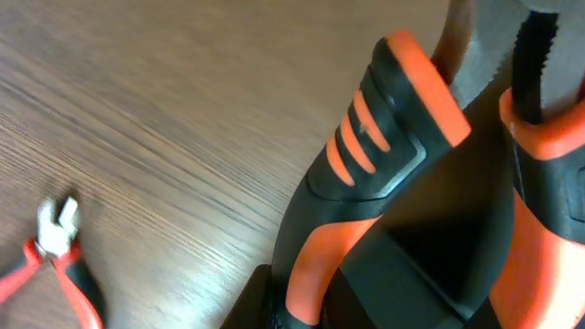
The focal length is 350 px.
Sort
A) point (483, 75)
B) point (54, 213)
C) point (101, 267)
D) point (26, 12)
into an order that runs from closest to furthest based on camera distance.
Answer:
point (483, 75) → point (26, 12) → point (54, 213) → point (101, 267)

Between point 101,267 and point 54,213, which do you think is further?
point 101,267

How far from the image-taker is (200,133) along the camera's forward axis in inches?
7.16

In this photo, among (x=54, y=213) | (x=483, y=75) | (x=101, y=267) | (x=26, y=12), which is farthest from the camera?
(x=101, y=267)

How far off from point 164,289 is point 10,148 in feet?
0.361

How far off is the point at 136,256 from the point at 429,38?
206 millimetres

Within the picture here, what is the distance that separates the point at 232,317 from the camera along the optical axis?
66 millimetres

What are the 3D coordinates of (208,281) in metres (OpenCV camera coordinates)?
(-0.052, 0.073, 0.216)

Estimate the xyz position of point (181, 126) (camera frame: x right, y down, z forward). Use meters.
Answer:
(-0.057, -0.020, 0.178)

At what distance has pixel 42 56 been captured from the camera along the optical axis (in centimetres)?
15.4

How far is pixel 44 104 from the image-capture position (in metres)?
0.161

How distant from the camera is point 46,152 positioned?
169mm

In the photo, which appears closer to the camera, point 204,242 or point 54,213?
point 54,213

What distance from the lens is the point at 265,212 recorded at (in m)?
0.207

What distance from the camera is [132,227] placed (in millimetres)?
192

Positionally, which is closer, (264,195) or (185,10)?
(185,10)

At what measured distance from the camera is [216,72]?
0.172 m

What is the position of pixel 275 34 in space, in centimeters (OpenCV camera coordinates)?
(-0.8, -6.5, 17.2)

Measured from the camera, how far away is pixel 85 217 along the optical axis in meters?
0.184

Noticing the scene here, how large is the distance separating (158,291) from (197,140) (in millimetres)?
99

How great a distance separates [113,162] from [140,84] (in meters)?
0.043

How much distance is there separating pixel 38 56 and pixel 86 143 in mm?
43

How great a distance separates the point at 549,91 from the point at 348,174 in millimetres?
36
